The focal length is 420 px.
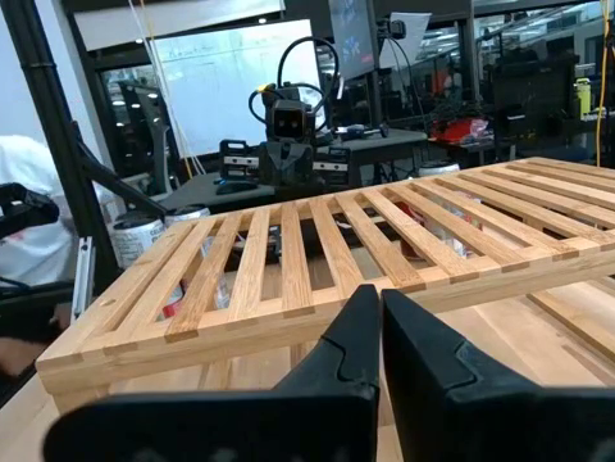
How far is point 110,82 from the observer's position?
3.693 meters

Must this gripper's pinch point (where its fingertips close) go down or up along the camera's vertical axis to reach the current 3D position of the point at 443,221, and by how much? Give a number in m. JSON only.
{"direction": "up", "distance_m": 0.024}

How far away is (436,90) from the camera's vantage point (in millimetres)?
3413

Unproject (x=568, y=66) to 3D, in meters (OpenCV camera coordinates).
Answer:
(1.462, -0.925, 2.176)

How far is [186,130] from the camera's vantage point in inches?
142.39

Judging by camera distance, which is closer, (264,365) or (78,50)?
(264,365)

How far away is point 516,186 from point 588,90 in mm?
2671

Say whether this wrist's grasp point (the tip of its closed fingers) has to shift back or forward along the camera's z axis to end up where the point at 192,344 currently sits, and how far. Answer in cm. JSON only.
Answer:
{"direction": "forward", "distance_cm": 5.7}

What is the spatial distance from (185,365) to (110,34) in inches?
164.12

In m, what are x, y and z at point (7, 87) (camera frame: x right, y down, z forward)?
(-2.258, -1.080, 3.355)

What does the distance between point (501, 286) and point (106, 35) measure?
4.213 meters

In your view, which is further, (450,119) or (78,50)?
(78,50)

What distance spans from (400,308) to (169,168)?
3841 mm

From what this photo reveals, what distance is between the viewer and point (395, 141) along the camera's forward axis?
4.014 feet

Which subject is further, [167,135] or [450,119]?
[167,135]

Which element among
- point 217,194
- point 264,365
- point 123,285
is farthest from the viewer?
point 217,194

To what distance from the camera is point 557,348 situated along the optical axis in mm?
375

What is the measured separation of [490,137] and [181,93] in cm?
249.2

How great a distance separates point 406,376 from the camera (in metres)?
0.075

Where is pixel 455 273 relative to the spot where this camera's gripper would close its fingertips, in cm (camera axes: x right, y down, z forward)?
(4.5, 0.1, 7.2)

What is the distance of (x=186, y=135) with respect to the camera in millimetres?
3629

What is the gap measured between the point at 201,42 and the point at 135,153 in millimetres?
1115

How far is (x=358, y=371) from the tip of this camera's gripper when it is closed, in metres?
0.047

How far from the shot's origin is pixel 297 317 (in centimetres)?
16.9

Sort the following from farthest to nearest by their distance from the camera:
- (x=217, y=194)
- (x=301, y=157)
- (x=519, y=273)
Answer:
(x=217, y=194)
(x=301, y=157)
(x=519, y=273)

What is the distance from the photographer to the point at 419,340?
0.238ft

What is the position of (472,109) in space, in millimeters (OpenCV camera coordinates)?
(1143, -839, 2769)
